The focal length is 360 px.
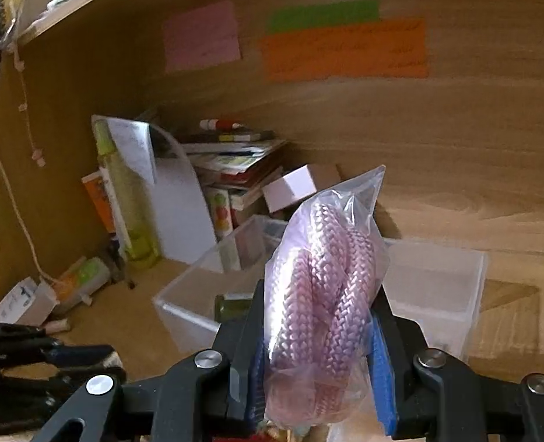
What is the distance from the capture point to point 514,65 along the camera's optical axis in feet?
0.912

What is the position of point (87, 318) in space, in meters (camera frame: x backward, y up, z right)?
(-0.418, -0.128, -0.246)

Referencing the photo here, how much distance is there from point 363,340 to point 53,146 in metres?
0.514

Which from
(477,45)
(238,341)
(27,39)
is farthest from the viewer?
(27,39)

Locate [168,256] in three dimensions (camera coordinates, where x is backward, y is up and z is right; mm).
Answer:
(-520, -54, -154)

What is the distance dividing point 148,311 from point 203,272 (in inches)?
4.79

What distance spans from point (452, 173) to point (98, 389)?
15.85 inches

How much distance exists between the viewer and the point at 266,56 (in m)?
0.426

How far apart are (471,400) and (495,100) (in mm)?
354

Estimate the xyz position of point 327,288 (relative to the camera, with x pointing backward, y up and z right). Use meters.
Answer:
(-0.098, -0.019, 0.015)

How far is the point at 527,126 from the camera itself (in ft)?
0.982

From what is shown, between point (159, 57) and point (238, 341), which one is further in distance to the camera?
point (159, 57)

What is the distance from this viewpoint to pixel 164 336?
374 millimetres

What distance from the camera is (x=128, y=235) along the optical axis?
18.78 inches

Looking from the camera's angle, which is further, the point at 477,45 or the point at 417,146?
the point at 417,146

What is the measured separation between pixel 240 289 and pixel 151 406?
33.8cm

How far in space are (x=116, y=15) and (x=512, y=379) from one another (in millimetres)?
588

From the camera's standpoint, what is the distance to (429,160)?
1.250ft

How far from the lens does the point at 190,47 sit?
1.565ft

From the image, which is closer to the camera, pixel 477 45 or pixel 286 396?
pixel 286 396

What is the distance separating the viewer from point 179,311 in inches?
11.54

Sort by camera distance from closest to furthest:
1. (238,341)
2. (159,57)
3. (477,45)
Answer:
1. (238,341)
2. (477,45)
3. (159,57)

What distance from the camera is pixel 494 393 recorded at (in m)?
0.063
